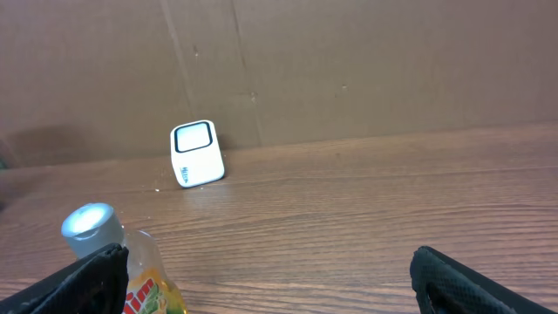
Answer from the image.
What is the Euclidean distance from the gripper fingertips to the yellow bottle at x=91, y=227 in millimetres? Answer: 144
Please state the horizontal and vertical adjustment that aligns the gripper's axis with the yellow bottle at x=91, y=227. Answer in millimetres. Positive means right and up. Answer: [-117, -44]
